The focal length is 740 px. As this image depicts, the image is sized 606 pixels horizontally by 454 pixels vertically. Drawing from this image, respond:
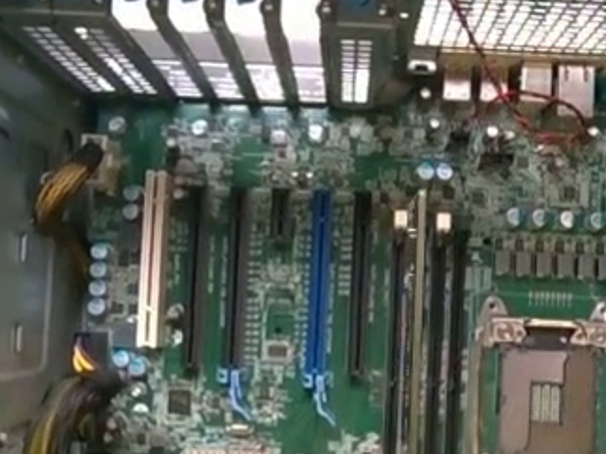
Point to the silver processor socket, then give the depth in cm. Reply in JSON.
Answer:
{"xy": [546, 402], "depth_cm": 35.6}

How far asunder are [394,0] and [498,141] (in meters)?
0.12

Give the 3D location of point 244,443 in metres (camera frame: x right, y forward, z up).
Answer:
(-0.029, 0.364, -0.109)

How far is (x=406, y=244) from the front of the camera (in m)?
0.37

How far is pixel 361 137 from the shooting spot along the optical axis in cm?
38.0

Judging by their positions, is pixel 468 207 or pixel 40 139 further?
pixel 468 207

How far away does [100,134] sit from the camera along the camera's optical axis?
15.18 inches

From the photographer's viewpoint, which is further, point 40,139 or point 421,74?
point 421,74

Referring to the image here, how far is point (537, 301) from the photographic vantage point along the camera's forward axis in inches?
14.32

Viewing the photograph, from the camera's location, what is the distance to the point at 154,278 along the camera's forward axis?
0.36 meters

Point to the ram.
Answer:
(415, 378)

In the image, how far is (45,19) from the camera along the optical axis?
284 mm

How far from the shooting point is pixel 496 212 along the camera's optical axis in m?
0.37

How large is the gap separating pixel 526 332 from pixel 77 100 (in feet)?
0.82

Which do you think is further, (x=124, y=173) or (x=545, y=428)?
(x=124, y=173)

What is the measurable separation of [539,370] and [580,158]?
0.11 meters

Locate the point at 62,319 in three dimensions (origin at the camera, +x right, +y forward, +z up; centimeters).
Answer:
(-11.6, 36.2, -4.5)

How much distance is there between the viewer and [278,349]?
1.207 ft

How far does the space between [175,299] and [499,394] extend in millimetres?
169
